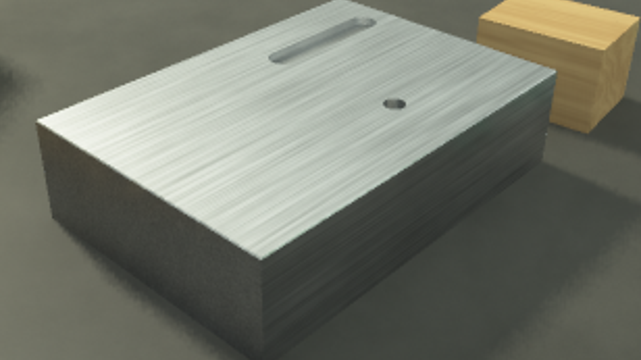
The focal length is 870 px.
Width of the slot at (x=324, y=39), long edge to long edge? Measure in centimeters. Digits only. 1.3
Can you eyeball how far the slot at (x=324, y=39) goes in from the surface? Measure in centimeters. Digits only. 0.4
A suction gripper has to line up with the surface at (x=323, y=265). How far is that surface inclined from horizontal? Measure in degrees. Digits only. 90
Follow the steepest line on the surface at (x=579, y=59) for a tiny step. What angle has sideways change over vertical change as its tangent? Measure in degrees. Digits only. 0
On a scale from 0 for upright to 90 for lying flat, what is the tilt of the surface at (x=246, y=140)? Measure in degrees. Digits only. 90
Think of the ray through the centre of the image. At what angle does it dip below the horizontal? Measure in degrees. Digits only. 33
